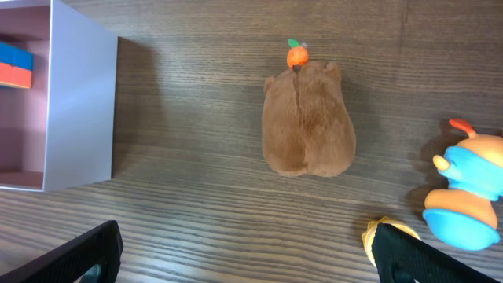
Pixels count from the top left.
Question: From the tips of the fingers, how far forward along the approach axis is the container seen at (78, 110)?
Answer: 19.0 centimeters

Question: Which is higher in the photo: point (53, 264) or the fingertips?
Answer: the fingertips

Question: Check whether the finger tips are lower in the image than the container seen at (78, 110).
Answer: yes

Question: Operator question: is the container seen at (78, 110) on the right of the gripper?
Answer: no

